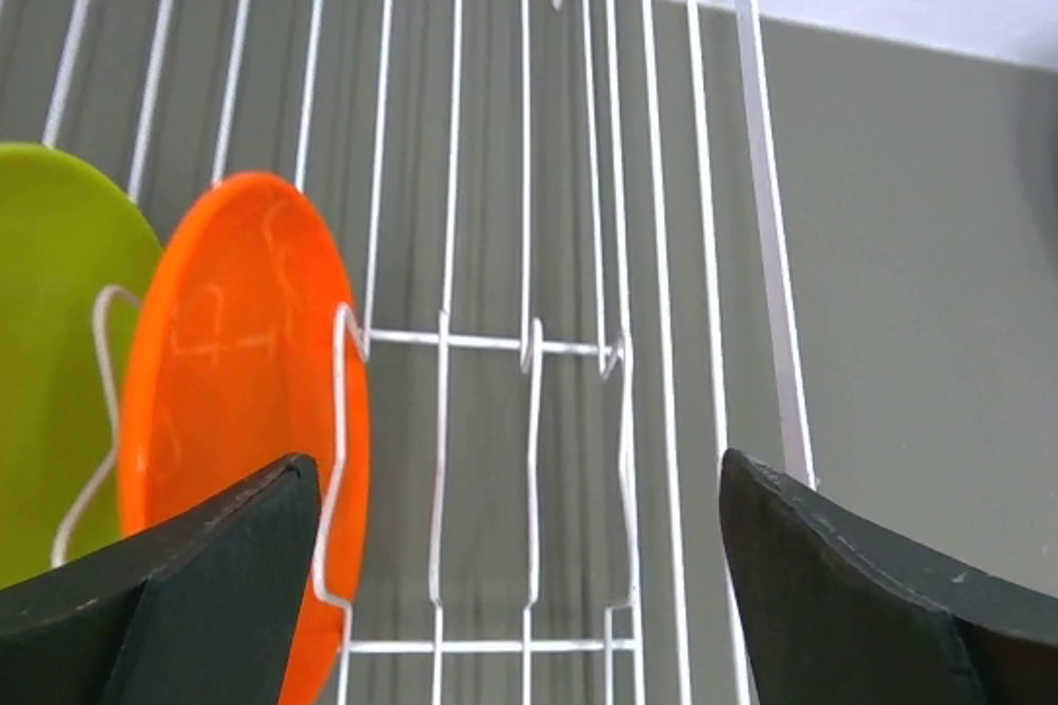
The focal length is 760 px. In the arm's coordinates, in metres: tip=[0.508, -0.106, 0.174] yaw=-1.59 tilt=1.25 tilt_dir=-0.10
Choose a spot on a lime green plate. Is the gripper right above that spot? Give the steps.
Lime green plate: at (0, 244)
Where the gripper would land: (425, 561)
Gap right in the picture ≈ -0.115 m
Gap up in the picture ≈ 0.055 m
Picture right, in the arm's axes = (cos(yaw), sin(yaw)) = (cos(-1.59), sin(-1.59)) = (-0.019, -1.000)
Picture up, in the arm's axes = (-sin(yaw), cos(yaw)) = (1.000, -0.019)
Move = gap right * picture right + gap up * picture up = -0.115 * (-0.019, -1.000) + 0.055 * (1.000, -0.019) = (0.057, 0.114) m
Goal = tip + move = (0.508, -0.106) + (0.057, 0.114) = (0.565, 0.008) m
Distance to move = sqrt(0.057^2 + 0.114^2) = 0.127 m
Lined up (within 0.02 m)? 0.127 >= 0.02, so no
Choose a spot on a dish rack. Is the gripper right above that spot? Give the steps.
Dish rack: at (464, 633)
Where the gripper would land: (425, 561)
Gap right in the picture ≈ 0.015 m
Gap up in the picture ≈ -0.026 m
Picture right, in the arm's axes = (cos(yaw), sin(yaw)) = (cos(-1.59), sin(-1.59)) = (-0.019, -1.000)
Picture up, in the arm's axes = (-sin(yaw), cos(yaw)) = (1.000, -0.019)
Move = gap right * picture right + gap up * picture up = 0.015 * (-0.019, -1.000) + (-0.026) * (1.000, -0.019) = (-0.026, -0.015) m
Goal = tip + move = (0.508, -0.106) + (-0.026, -0.015) = (0.482, -0.121) m
Distance to move = sqrt((-0.026)^2 + (-0.015)^2) = 0.030 m
Lined up (within 0.02 m)? 0.030 >= 0.02, so no
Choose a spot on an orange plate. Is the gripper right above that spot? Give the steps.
Orange plate: at (230, 361)
Where the gripper would land: (425, 561)
Gap right in the picture ≈ -0.062 m
Gap up in the picture ≈ 0.032 m
Picture right, in the arm's axes = (cos(yaw), sin(yaw)) = (cos(-1.59), sin(-1.59)) = (-0.019, -1.000)
Picture up, in the arm's axes = (-sin(yaw), cos(yaw)) = (1.000, -0.019)
Move = gap right * picture right + gap up * picture up = -0.062 * (-0.019, -1.000) + 0.032 * (1.000, -0.019) = (0.033, 0.061) m
Goal = tip + move = (0.508, -0.106) + (0.033, 0.061) = (0.541, -0.045) m
Distance to move = sqrt(0.033^2 + 0.061^2) = 0.069 m
Lined up (within 0.02 m)? 0.069 >= 0.02, so no
